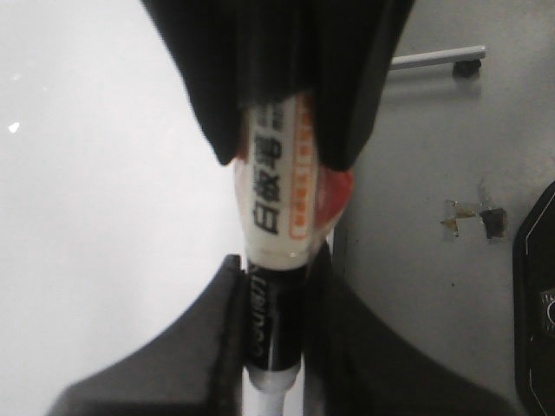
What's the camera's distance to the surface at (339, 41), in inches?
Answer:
2.5
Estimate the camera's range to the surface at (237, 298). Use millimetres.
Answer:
93
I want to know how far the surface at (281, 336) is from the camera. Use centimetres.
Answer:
9.6
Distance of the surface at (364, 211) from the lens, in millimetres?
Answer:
1065
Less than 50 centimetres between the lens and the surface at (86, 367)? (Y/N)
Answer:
Y
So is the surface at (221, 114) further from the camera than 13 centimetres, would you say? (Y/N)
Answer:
N
